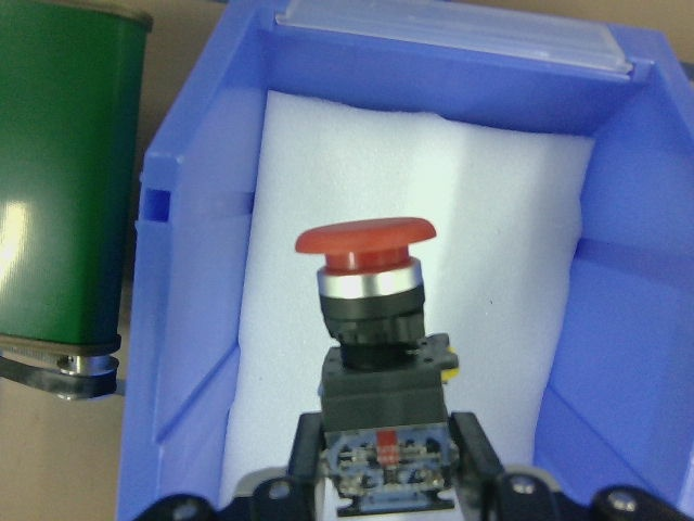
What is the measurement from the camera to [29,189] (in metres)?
0.226

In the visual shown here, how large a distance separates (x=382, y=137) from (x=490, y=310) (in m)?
0.110

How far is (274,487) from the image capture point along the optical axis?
11.2cm

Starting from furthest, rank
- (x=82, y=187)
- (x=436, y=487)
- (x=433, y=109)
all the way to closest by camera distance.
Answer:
(x=433, y=109) → (x=82, y=187) → (x=436, y=487)

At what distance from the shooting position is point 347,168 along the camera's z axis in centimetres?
26.3

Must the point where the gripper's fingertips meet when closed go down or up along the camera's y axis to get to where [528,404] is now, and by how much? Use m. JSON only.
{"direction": "down", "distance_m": 0.022}

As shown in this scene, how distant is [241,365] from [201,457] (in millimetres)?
58

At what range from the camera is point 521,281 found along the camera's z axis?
0.271 meters

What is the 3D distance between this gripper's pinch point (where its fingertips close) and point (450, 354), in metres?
0.037

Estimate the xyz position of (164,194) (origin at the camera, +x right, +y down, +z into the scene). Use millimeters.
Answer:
(-58, -21, 158)

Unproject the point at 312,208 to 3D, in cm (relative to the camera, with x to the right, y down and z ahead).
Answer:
(-1.9, -2.7, 26.5)

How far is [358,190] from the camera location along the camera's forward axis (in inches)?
10.42

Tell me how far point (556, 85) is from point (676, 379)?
135mm

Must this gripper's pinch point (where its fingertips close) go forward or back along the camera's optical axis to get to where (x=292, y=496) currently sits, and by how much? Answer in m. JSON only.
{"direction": "back", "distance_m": 0.050}

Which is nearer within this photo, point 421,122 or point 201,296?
point 201,296

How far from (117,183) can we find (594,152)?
23.5 centimetres

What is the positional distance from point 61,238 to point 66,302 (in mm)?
29

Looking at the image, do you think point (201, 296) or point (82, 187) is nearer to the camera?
point (201, 296)

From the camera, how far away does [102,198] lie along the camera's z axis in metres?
0.228

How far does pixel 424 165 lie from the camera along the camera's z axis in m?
0.263

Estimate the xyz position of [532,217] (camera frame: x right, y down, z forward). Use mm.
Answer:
(97, -23, 266)

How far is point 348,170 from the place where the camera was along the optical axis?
0.263 m

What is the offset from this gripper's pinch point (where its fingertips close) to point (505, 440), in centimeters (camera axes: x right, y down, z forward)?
(7.6, 4.3, 12.2)

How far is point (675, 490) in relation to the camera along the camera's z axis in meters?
0.176

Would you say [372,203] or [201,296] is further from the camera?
[372,203]

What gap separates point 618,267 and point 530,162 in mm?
70

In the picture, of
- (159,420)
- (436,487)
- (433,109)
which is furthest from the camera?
(433,109)
